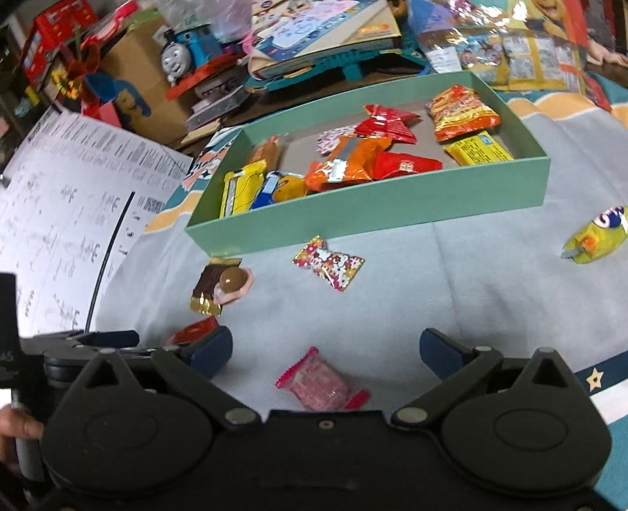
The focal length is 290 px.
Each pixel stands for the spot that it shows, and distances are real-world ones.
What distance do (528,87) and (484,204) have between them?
1.052ft

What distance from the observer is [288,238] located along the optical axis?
11.83 inches

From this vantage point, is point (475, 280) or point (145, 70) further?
point (145, 70)

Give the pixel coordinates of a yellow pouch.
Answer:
(600, 236)

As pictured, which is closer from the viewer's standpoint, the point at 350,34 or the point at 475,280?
the point at 475,280

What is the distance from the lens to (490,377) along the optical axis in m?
0.071

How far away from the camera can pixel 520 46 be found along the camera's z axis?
29.1 centimetres

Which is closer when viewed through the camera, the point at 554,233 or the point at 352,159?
the point at 554,233

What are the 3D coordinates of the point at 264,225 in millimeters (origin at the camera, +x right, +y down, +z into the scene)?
(-61, -35, 288)

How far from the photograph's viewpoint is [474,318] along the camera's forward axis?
0.194m

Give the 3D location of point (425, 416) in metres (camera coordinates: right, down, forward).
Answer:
(0.022, 0.034, 0.054)

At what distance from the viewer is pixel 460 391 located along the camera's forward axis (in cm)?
6.2

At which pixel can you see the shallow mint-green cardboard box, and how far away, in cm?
(372, 208), 25.6 cm

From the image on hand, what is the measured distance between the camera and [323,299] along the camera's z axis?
25.5cm

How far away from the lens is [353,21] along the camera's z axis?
1.429ft

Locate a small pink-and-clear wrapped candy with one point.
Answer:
(320,383)

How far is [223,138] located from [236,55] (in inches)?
10.21

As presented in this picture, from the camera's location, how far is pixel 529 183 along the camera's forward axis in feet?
0.675

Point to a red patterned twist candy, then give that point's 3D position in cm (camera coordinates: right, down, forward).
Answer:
(330,265), at (0.5, 0.5, 26.5)

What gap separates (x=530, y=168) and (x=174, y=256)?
435 millimetres

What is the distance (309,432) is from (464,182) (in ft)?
0.751
